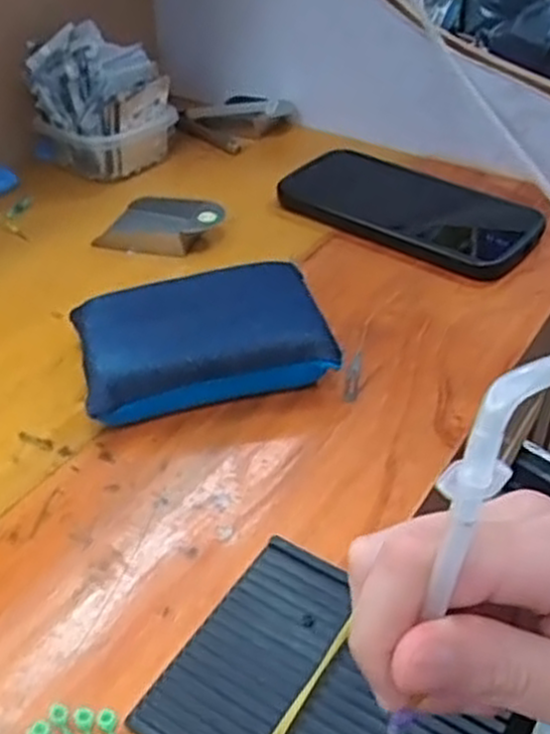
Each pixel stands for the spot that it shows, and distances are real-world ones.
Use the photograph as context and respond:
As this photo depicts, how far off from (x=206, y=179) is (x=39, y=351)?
194 mm

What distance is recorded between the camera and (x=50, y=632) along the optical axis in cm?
27.8

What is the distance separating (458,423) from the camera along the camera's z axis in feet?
1.153

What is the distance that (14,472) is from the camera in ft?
1.121

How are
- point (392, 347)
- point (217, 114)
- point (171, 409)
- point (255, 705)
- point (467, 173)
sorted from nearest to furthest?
point (255, 705) → point (171, 409) → point (392, 347) → point (467, 173) → point (217, 114)

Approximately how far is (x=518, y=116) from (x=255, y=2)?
223mm

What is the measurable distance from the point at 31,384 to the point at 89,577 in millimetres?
123

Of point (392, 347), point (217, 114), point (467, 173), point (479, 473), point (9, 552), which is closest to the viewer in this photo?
point (479, 473)

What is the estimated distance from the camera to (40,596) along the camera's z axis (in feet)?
0.952

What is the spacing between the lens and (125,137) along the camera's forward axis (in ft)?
1.735

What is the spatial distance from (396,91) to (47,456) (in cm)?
36.9

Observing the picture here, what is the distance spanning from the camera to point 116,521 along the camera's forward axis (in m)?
0.317

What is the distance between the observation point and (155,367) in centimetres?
34.5

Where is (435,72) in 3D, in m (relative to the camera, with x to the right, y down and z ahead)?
(0.108, -0.198, 0.523)

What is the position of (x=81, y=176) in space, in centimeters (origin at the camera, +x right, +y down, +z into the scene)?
(-13.1, -13.0, 54.7)

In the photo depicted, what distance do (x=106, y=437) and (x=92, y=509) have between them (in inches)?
1.55

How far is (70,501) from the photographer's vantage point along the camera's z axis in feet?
1.073

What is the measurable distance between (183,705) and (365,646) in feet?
0.267

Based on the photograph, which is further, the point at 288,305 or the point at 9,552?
the point at 288,305

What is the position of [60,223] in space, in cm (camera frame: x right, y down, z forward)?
(-13.4, -8.9, 50.0)

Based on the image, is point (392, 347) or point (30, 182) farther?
point (30, 182)

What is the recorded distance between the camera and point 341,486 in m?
0.326

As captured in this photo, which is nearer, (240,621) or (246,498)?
(240,621)
